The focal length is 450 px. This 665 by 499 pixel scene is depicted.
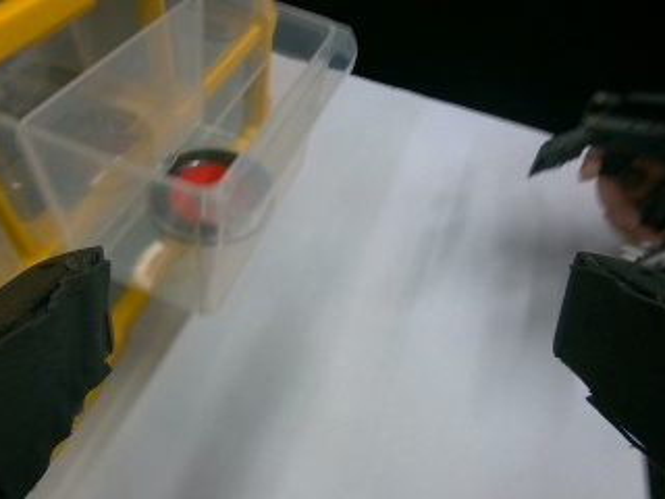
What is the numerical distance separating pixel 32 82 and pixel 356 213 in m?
0.279

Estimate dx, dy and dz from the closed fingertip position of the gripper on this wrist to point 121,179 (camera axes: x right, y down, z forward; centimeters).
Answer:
(-6.3, -2.9, 1.9)

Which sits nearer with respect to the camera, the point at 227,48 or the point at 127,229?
the point at 127,229

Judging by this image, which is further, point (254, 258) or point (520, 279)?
point (520, 279)

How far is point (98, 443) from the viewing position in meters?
0.255

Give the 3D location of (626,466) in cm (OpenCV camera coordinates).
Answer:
(18.9, 14.1, 30.8)

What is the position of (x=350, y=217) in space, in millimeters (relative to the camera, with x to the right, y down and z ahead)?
(15, -28, 397)

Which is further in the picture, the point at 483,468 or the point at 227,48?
the point at 483,468

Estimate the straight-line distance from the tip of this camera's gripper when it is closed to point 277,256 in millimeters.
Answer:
249

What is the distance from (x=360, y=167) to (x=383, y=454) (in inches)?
10.13

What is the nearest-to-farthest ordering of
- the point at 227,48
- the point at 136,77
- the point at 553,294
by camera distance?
the point at 136,77 < the point at 227,48 < the point at 553,294

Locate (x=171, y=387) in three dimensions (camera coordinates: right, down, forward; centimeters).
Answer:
(-10.4, 8.9, 28.3)

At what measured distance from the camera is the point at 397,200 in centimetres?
41.9

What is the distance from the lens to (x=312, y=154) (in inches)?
17.22

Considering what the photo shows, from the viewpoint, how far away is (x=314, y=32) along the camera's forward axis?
0.196 metres

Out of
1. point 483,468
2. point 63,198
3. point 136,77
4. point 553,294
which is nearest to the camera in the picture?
point 63,198

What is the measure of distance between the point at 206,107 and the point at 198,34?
0.128 feet

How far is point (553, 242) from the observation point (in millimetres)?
418

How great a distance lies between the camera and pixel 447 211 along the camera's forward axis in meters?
0.421

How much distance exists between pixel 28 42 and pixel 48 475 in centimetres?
22.9

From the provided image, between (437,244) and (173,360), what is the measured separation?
0.234 metres

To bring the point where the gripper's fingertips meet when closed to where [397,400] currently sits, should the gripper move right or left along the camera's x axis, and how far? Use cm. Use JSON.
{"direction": "right", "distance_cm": 4.4}

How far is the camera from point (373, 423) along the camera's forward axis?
0.294 meters

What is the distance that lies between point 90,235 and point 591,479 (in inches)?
12.81

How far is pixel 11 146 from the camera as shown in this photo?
13.6 centimetres

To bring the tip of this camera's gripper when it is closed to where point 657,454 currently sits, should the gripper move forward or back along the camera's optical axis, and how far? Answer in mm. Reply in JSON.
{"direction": "back", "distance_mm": 39}

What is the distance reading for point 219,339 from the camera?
0.309m
